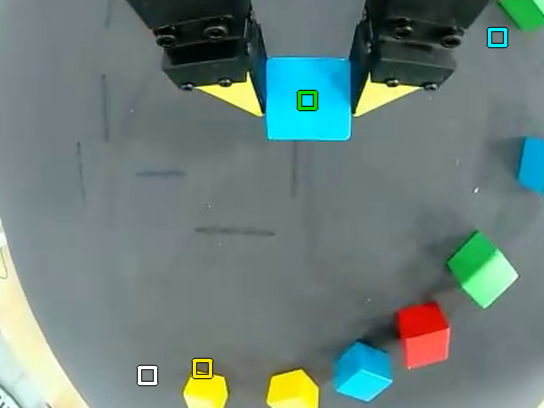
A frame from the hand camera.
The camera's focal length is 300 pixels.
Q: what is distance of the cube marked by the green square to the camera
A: 0.100 m
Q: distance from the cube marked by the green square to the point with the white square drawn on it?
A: 0.301 m
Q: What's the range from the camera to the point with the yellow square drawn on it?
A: 0.232 m
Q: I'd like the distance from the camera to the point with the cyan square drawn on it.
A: 0.115 m
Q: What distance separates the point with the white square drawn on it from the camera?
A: 0.254 m
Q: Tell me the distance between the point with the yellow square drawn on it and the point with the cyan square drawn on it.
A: 0.334 m
